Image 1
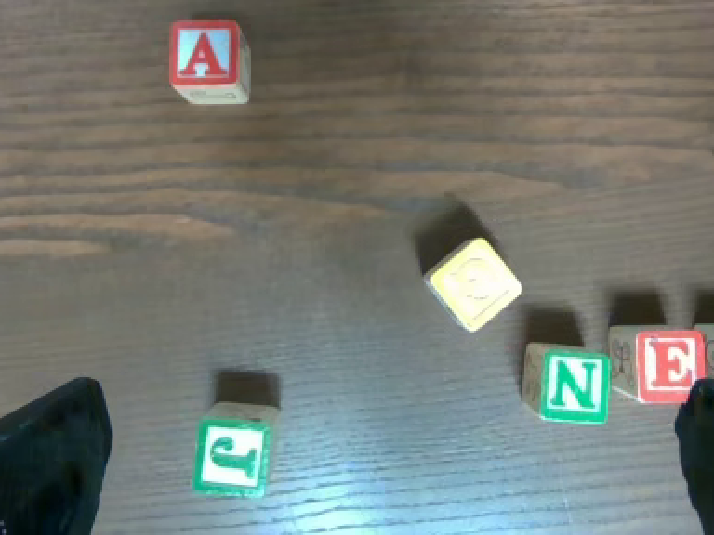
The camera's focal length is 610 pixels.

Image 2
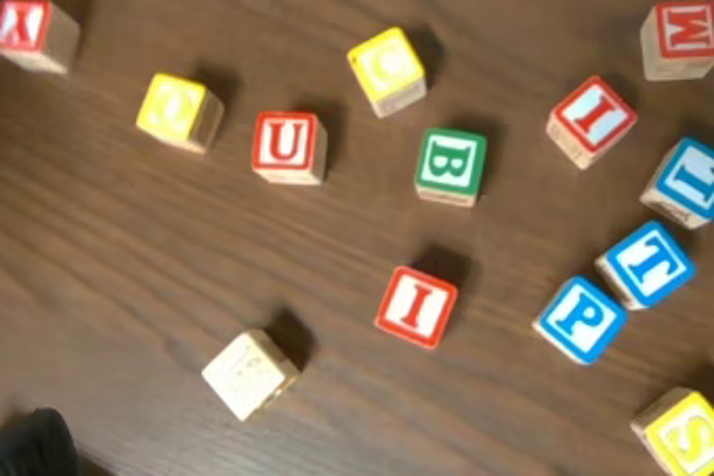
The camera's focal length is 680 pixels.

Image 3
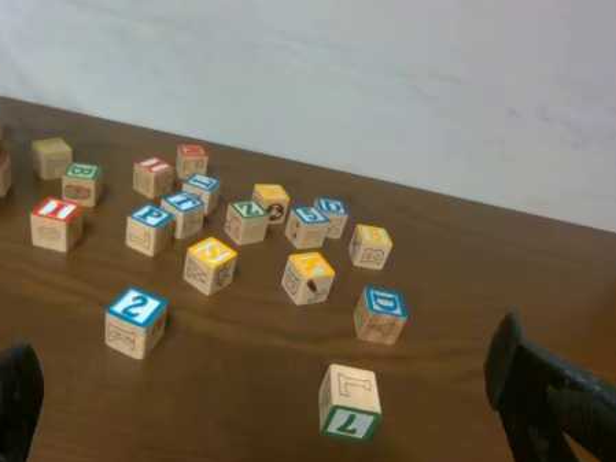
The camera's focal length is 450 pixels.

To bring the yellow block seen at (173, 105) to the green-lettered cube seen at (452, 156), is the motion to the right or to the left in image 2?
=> Right
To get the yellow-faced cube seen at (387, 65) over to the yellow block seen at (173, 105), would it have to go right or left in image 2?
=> Left
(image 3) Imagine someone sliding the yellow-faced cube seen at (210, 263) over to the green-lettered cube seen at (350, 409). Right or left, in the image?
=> Right
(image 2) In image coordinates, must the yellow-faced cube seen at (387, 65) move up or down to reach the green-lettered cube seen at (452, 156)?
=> Down
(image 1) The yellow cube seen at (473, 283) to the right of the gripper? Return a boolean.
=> True
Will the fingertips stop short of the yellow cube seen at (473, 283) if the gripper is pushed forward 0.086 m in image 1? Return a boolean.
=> True
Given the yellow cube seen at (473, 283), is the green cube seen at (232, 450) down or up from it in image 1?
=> Down
